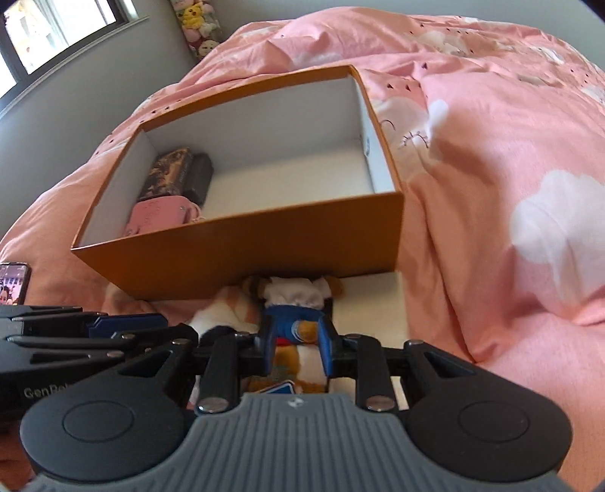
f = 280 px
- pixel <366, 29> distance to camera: 46.9 cm.
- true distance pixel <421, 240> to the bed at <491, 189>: 8.5 cm.
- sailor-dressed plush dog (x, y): <298, 332>
